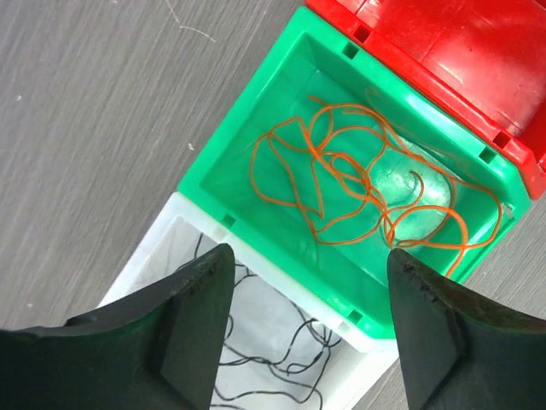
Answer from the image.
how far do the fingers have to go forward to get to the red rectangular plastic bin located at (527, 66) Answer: Around 6.0 in
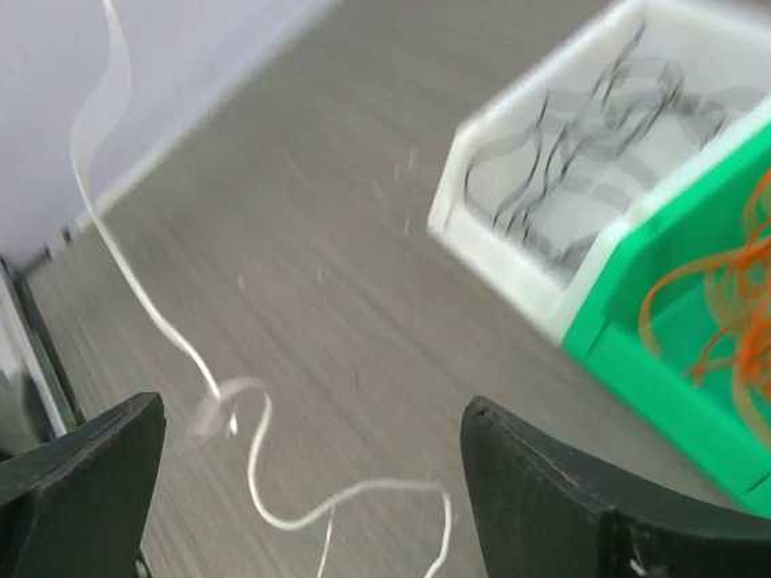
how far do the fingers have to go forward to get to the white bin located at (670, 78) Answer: Around 9.7 in
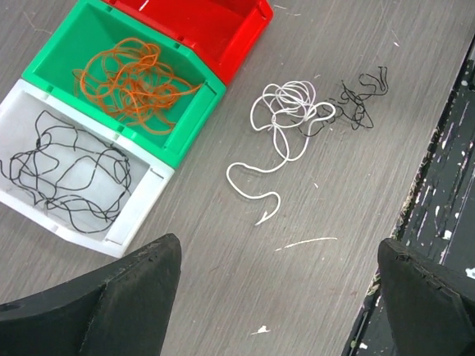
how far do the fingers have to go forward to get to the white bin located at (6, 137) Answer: Around 8.5 in
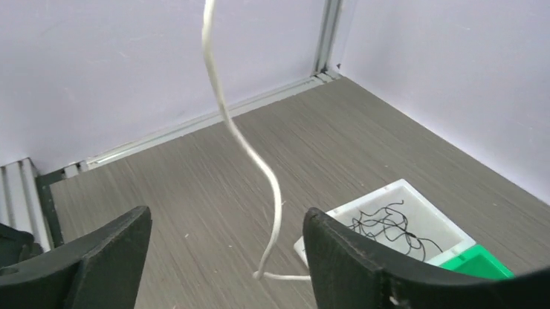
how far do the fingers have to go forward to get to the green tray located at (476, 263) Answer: Around 3.1 in
